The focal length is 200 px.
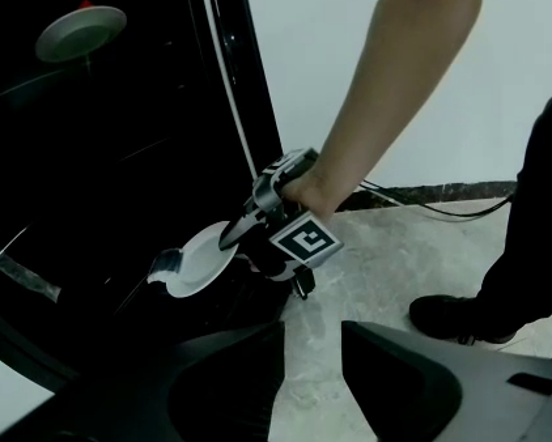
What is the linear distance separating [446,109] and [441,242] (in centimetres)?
46.8

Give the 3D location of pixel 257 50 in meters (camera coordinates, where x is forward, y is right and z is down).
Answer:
(0.229, -0.034, -0.235)

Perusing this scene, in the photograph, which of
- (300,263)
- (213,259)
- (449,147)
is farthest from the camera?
(449,147)

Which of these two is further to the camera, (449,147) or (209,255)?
(449,147)

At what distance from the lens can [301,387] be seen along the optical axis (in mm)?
340

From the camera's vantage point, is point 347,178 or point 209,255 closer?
point 347,178

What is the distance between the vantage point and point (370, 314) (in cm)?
42.6

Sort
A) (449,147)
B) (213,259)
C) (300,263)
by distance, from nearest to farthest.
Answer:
(300,263), (213,259), (449,147)

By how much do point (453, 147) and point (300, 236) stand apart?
769 millimetres

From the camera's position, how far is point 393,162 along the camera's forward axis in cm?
63.0

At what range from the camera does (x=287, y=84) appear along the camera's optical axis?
56.5cm

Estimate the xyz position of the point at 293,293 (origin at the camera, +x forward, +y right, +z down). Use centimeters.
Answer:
(52.8, 4.6, 20.3)

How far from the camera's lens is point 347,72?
505 millimetres

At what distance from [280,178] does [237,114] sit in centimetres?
13.5

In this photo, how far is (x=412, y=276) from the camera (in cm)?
46.9

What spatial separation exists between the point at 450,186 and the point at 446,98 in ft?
1.181

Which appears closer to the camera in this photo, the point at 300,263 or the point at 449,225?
the point at 300,263

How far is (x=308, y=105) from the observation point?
23.40 inches

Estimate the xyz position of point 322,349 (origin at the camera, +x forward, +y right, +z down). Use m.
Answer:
(0.394, 0.099, 0.298)

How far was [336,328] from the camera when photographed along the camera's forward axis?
0.425m

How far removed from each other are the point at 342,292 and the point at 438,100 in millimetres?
701

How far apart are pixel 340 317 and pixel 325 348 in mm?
90

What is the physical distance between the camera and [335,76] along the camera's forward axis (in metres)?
0.522
